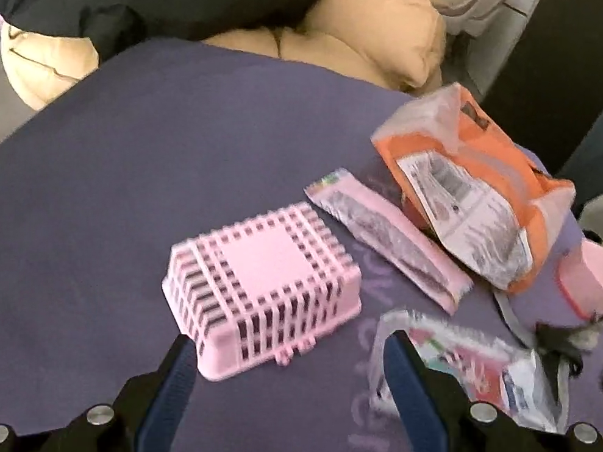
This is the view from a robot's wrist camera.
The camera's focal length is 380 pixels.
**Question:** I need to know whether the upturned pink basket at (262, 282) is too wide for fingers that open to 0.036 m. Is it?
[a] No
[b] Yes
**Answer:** b

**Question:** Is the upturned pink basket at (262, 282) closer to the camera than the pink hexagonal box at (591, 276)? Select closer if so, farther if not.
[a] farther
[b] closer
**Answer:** b

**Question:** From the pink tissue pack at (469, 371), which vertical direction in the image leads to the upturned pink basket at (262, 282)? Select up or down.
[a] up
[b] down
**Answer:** a

